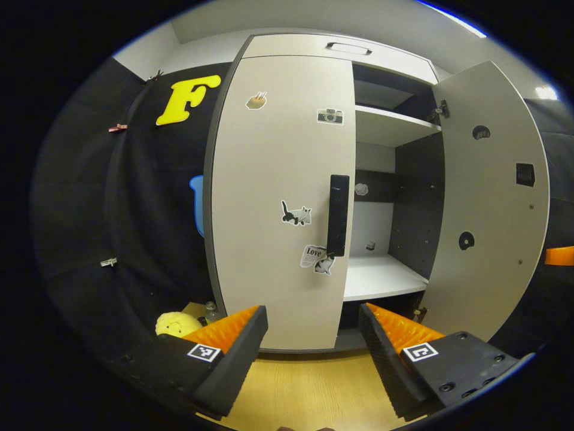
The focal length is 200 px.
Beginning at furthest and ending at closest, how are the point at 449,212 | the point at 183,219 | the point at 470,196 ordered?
the point at 183,219, the point at 449,212, the point at 470,196

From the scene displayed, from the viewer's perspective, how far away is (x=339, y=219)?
29.3cm

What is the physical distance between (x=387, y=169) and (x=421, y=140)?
8.49 inches

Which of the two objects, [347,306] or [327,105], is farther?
[347,306]

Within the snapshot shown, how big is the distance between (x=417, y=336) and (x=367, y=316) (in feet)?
0.154

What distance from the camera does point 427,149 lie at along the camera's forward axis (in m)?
0.384

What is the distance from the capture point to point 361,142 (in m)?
0.583

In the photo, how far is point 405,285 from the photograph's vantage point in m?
0.384

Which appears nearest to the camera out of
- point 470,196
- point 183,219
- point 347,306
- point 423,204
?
point 470,196

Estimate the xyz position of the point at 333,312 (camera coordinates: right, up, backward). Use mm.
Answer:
(96, -244, -363)

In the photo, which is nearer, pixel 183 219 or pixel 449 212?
pixel 449 212

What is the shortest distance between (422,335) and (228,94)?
0.473 meters

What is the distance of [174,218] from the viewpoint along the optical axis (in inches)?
27.84

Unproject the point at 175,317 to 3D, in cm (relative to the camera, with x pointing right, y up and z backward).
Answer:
(-40.9, -39.6, -49.9)

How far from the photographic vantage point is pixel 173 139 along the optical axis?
0.658 m

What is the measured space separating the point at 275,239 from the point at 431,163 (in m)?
0.441

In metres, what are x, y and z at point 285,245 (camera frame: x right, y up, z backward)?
(-0.003, -0.060, -0.339)

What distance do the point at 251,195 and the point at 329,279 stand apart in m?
0.233

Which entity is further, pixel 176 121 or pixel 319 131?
pixel 176 121

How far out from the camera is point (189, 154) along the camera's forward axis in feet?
2.200

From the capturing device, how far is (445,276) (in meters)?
0.298

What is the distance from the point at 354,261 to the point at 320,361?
0.409 meters

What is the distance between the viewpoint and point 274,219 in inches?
13.11
